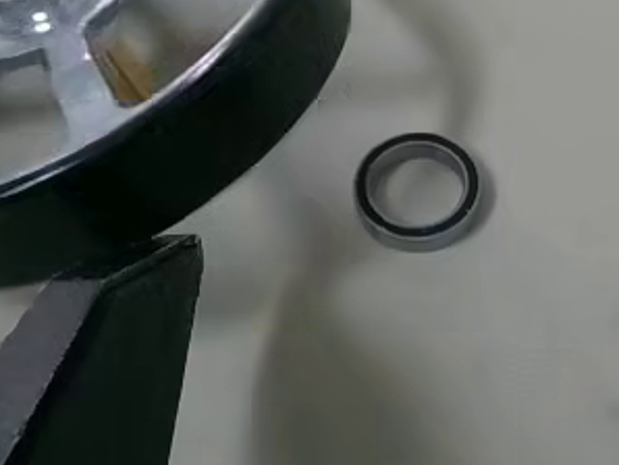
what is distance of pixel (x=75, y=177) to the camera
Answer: 9.3 cm
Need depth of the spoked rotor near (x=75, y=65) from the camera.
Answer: 10.8 cm
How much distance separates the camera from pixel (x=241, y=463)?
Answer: 11.2 cm
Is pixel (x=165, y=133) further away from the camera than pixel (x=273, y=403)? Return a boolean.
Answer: false
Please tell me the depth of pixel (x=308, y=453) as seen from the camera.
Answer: 11.2 cm
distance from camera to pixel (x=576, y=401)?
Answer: 10.9 cm
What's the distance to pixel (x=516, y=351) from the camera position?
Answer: 11.5 cm
